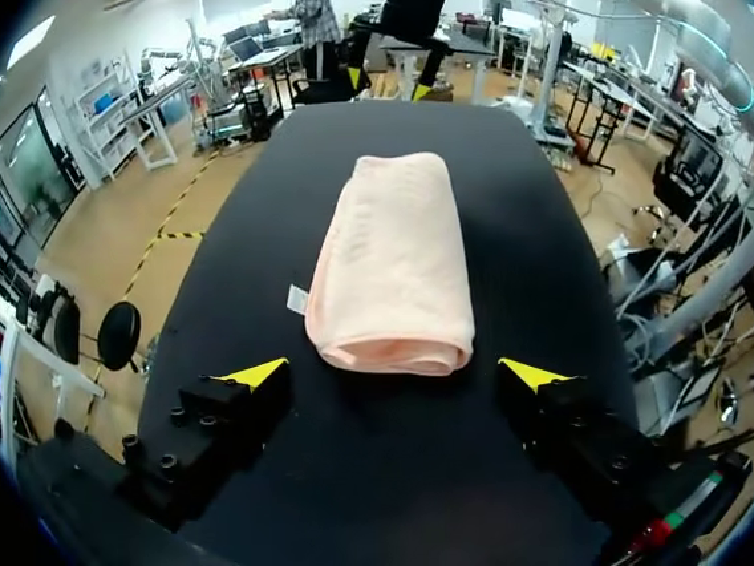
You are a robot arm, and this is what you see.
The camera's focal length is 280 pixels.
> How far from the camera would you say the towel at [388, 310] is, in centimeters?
28.2 centimeters
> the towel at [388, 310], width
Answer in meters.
0.188 meters
